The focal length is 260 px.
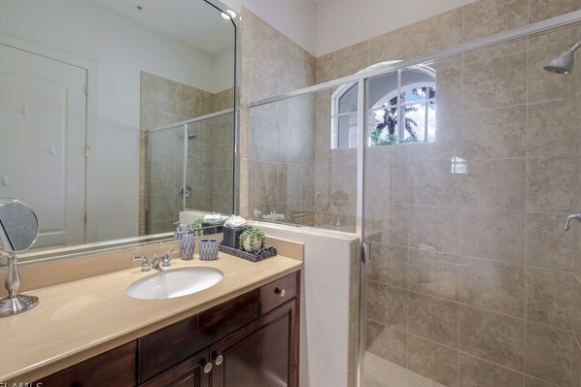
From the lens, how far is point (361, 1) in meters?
2.18

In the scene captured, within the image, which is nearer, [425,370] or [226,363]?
[226,363]

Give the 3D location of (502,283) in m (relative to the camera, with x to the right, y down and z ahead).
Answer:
(1.26, 0.54, 1.56)

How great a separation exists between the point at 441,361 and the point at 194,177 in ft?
6.53

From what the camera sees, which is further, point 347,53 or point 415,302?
point 347,53

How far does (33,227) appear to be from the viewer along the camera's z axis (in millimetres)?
837

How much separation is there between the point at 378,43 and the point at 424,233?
156 centimetres

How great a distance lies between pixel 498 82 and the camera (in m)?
1.52

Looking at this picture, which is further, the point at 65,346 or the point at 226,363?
the point at 226,363

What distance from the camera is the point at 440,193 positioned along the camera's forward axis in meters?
1.73

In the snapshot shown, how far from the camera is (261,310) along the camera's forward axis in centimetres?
116

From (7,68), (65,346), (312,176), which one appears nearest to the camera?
(65,346)

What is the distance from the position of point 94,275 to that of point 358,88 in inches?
61.9

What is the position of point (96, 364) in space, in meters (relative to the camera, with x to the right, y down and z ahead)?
(-0.51, 0.45, 0.67)

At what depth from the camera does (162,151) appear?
1.37 metres

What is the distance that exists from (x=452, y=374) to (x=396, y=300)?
0.52 m

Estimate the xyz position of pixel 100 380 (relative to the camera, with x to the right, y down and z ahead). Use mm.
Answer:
(-509, 501, 684)

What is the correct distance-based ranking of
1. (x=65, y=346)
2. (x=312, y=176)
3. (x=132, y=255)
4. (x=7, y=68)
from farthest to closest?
(x=312, y=176)
(x=132, y=255)
(x=7, y=68)
(x=65, y=346)

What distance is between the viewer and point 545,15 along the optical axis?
1.49 meters

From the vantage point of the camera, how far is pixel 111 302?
881 millimetres

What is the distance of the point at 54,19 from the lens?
1007 millimetres

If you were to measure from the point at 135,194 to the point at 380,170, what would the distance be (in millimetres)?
1456

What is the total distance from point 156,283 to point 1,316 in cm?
49
